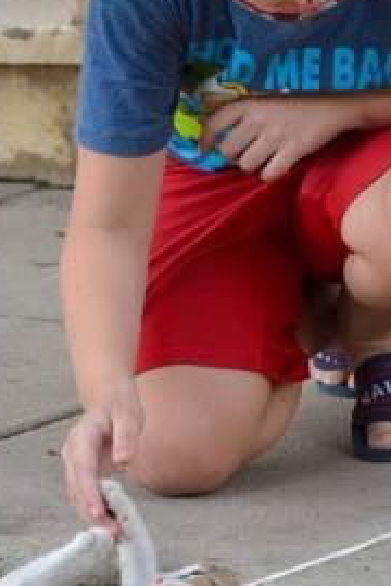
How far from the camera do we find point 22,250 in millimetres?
4990

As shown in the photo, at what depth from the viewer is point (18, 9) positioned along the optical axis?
5.82 m

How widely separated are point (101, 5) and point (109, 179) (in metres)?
0.25

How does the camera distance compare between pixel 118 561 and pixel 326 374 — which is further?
pixel 326 374

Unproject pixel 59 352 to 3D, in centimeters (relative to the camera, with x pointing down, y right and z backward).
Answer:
(11, -25, -415)

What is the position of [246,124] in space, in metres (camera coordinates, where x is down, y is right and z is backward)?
(-0.25, 0.08, -3.32)

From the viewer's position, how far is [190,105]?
3.37 m

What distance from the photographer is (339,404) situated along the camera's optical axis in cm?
380

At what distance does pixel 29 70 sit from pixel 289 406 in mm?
2337

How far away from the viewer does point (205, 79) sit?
3.28 metres

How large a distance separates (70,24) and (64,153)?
33 cm

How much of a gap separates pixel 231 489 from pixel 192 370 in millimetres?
199

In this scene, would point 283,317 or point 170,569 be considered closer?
point 170,569

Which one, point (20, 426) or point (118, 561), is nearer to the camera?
point (118, 561)

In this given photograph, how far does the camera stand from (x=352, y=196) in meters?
3.31

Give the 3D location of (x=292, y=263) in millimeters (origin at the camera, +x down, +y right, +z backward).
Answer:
(-47, 154, -3578)

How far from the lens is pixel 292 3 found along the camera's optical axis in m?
2.81

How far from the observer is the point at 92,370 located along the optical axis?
9.49ft

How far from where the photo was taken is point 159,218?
3.53 meters

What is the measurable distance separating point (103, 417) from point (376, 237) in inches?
27.0

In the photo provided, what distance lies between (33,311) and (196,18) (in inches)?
57.2
